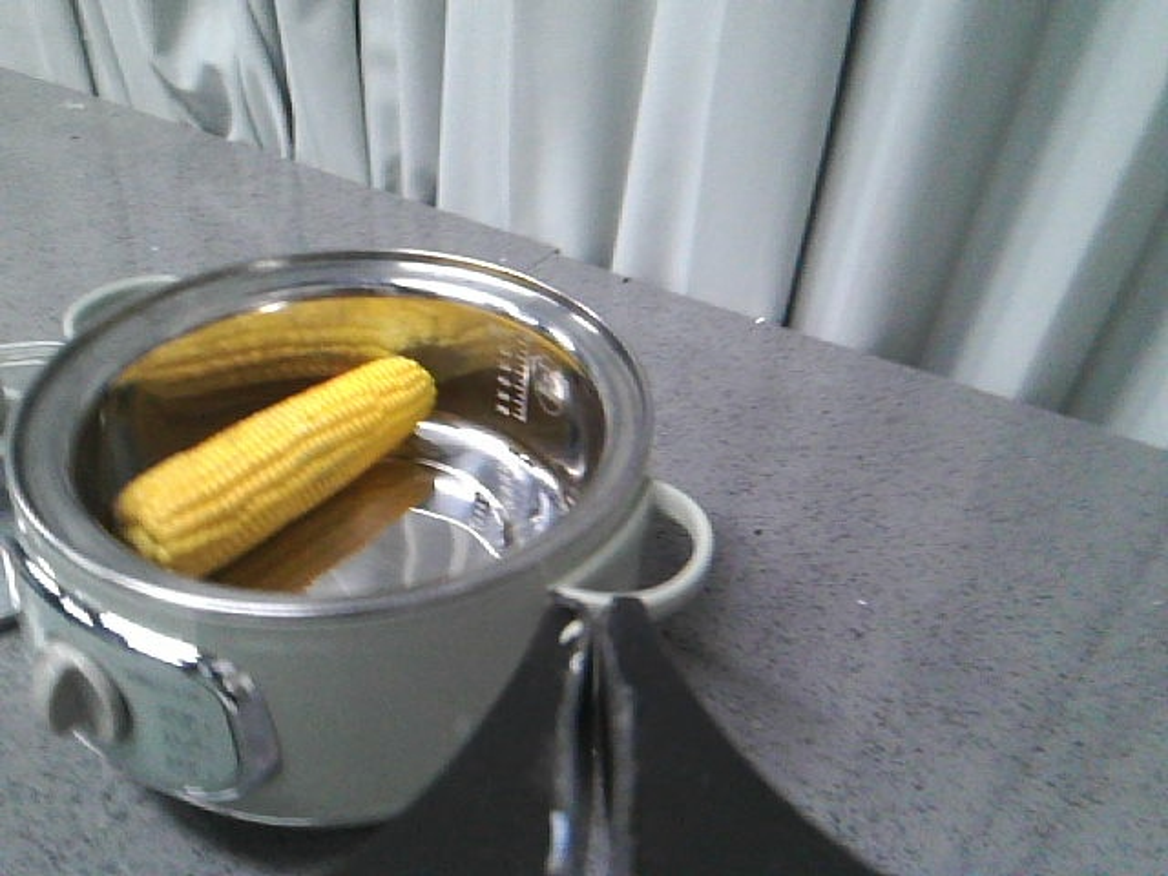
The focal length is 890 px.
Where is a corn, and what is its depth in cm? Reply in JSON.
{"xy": [216, 497], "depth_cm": 35.9}
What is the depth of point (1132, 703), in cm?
43.3
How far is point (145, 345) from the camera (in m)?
0.378
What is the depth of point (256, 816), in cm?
30.8
